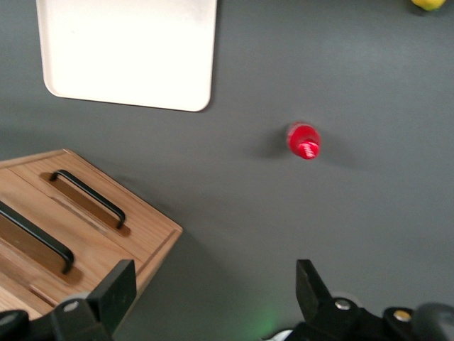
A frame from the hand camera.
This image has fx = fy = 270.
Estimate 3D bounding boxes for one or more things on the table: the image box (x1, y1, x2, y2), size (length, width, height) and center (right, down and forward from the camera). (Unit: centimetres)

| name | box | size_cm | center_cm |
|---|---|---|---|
| red bottle | [287, 121, 321, 160] | [4.3, 4.1, 18.7] | [12.5, -6.1, 46.3] |

